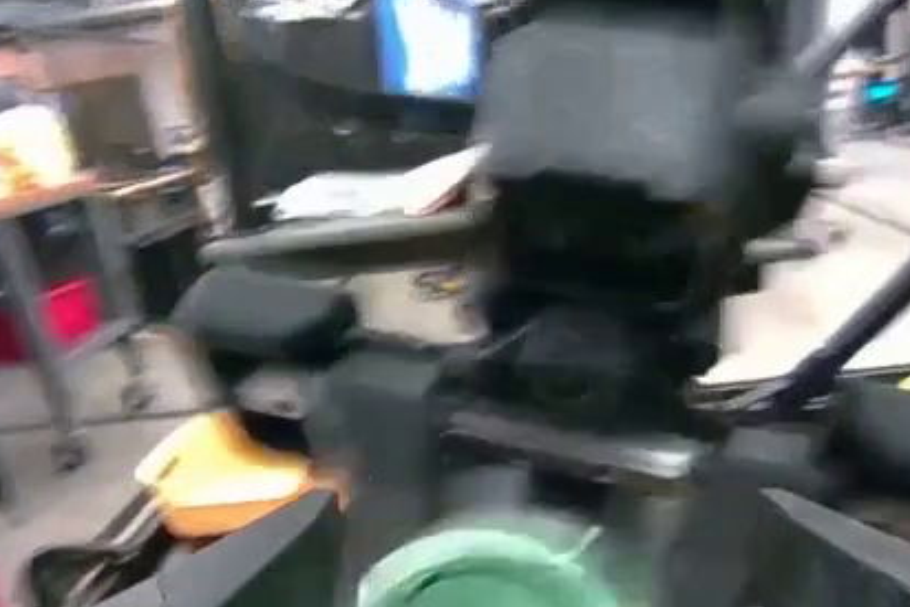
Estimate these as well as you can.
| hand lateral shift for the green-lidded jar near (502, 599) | Left by 0.7 cm. |
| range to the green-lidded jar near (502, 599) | 9.4 cm. |
